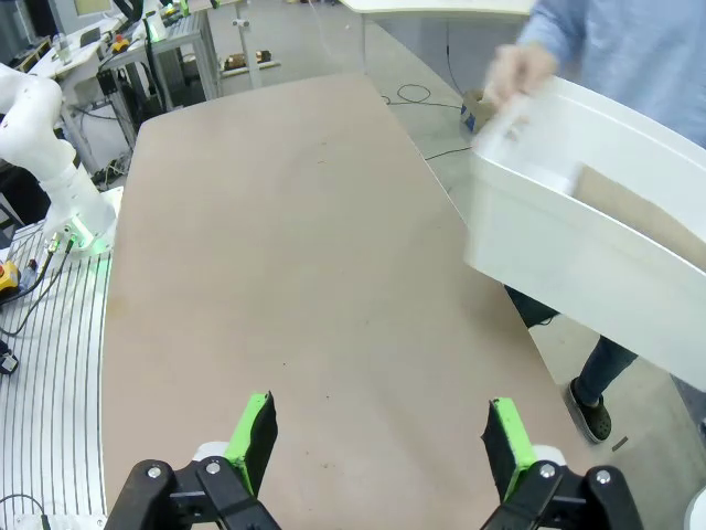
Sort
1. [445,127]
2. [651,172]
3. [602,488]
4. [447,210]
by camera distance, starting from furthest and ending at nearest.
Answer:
[445,127]
[447,210]
[651,172]
[602,488]

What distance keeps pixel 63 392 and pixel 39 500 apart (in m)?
0.26

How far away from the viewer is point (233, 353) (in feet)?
1.71

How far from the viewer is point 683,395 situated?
1063 millimetres

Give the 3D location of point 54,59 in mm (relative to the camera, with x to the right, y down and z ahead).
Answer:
(-2126, -1584, 2047)

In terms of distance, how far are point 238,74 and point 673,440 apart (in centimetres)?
337.4

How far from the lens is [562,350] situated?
125.1cm

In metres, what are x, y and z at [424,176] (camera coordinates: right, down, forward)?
(0.129, -0.166, 0.644)

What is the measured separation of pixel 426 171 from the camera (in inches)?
25.62

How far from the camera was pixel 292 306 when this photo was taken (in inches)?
21.53

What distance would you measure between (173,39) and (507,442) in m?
2.38

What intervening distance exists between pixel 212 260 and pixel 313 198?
0.20m

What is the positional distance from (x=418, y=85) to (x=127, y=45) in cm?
182.2

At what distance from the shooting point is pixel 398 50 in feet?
8.90

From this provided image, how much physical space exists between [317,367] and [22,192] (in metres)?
2.28

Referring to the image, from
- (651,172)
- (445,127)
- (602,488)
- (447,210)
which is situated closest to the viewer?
(602,488)

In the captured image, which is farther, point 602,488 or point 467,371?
point 467,371

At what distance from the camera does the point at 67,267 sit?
2.862ft

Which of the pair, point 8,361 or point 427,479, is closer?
point 427,479

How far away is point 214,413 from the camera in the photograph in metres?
0.47

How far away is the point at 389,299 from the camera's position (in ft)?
1.72

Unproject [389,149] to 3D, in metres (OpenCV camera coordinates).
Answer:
(0.079, -0.228, 0.697)

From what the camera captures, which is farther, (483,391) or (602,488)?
(483,391)
